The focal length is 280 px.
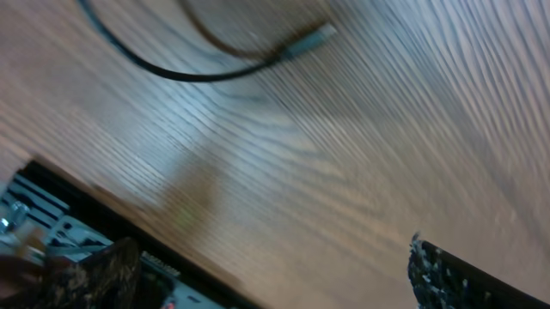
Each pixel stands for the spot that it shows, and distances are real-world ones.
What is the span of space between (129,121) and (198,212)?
0.102 meters

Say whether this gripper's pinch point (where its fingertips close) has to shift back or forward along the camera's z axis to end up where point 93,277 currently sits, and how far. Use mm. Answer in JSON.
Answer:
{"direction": "back", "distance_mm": 21}

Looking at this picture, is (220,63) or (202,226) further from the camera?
(202,226)

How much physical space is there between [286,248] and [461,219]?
15.4cm

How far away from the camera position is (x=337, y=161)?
0.211 metres

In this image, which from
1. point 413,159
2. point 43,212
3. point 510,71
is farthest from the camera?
point 43,212

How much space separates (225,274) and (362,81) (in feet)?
0.836

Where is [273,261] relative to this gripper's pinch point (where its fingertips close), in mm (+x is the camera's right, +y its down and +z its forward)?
(-1, 77, 195)

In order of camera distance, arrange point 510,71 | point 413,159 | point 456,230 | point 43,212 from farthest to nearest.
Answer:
point 43,212, point 456,230, point 413,159, point 510,71

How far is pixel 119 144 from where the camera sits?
0.230 metres

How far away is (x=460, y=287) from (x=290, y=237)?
0.663 ft

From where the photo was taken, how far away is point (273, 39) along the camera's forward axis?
0.168 meters

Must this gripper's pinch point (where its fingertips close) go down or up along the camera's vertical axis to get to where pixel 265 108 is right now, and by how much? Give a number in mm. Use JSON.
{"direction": "up", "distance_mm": 66}

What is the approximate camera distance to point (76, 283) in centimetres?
6.9

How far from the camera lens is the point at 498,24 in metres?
0.149

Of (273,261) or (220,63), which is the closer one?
(220,63)

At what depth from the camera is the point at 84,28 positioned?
0.590ft

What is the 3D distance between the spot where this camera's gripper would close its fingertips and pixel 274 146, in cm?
12.3

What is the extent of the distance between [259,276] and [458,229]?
0.201m

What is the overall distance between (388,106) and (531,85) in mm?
81

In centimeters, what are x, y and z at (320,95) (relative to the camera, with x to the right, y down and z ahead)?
(2.9, -3.9, 18.4)

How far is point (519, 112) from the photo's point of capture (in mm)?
173

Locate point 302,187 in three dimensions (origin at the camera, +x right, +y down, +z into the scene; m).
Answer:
(0.022, 0.027, 0.230)

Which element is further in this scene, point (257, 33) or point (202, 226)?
point (202, 226)

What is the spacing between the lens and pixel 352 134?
19.7cm

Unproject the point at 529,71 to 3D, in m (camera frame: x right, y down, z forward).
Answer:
(0.146, -0.048, 0.159)

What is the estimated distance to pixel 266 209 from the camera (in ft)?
0.817
